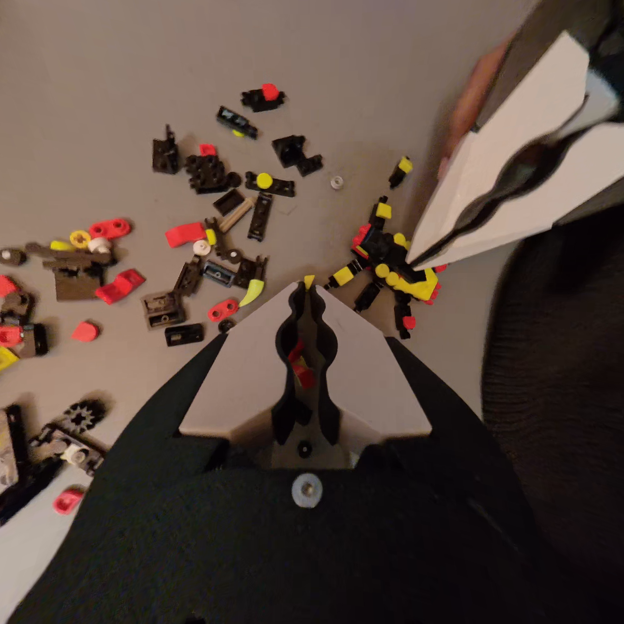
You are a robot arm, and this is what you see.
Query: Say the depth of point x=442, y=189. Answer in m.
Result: 0.131
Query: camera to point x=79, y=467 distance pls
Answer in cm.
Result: 10.9
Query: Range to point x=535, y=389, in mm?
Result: 181
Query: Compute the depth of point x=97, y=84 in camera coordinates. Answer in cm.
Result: 12.7
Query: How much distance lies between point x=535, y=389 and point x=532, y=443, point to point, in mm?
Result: 39
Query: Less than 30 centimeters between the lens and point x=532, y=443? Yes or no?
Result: yes
